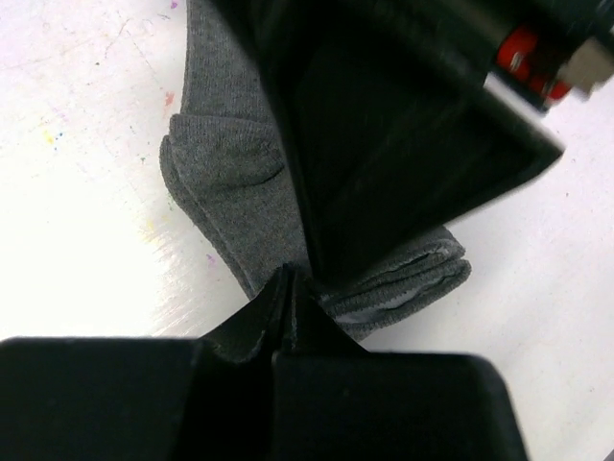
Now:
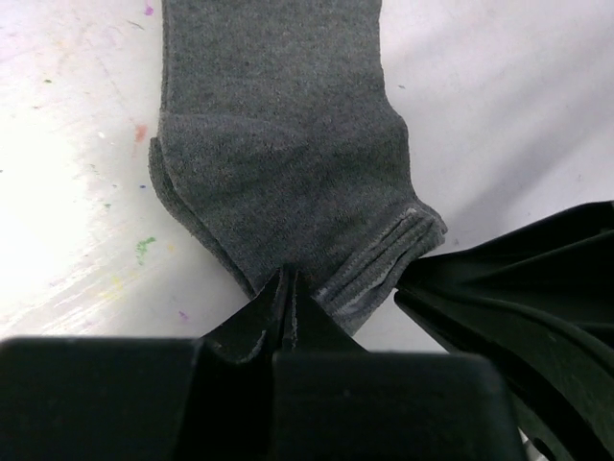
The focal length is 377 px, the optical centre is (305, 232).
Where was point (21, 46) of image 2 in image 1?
[79, 40]
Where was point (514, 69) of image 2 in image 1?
hidden
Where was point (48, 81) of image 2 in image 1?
[97, 63]
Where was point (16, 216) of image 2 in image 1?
[71, 169]
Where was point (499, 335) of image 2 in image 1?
moved
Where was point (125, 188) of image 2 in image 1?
[157, 144]
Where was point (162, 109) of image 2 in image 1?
[186, 78]
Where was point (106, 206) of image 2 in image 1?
[142, 159]
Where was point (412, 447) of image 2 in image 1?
on the gripper
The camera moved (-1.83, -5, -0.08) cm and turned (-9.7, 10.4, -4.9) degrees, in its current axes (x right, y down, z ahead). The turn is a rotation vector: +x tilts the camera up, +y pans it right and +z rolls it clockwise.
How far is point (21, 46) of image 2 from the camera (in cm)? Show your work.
In image 1: (79, 40)
Lens distortion: small
With the camera's turn undone = (79, 40) rotated by (9.7, -10.4, 4.9) degrees = (-39, -116)
Shift in y = -116 - 46 = -162 px
Pixels from centre = -116 - 232 = -348 px
Depth = (focal length * move down - pixels from centre * move ahead) / shift = (377 * (-5) - (-348) * (-0.08)) / (-162) = (-1885 - 27.84) / (-162) = -1912.84 / (-162) = 11.8 cm
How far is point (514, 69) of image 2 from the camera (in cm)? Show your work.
In image 1: hidden, so can't triangulate
Depth by eye ≈ 19.3 cm
